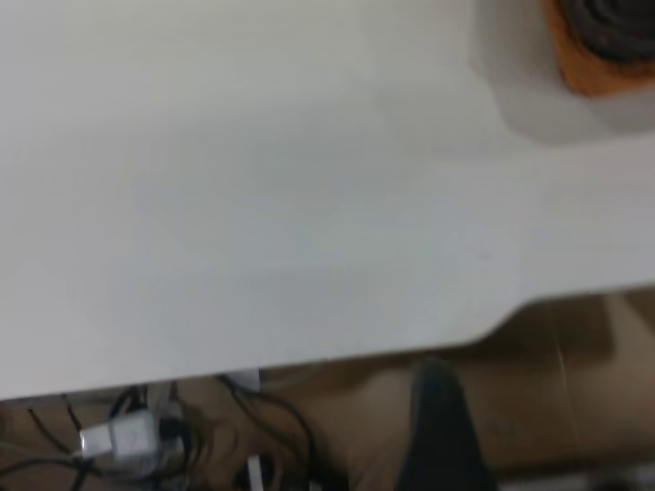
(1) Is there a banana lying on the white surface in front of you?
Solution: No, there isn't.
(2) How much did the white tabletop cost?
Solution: Can't tell from the photo.
(3) Distance between the spot at <261, 299> and the spot at <124, 439> please
Report lengths in centimeters. Round it.
Solution: Best guess: 80 centimetres.
(4) Camera distance of the spot at <391, 90> (centimeters)? Round it.
Solution: It's about 48 centimetres away.
(5) How far away from the viewer does the spot at <261, 299> sit (centimeters)? Round it.
Solution: Depth: 45 centimetres.
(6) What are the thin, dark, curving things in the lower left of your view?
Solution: They look like cables.
(7) Please tell me the depth of the spot at <124, 439> as seen from the camera. Report lengths in centimeters. Round it.
Solution: Approximately 112 centimetres.
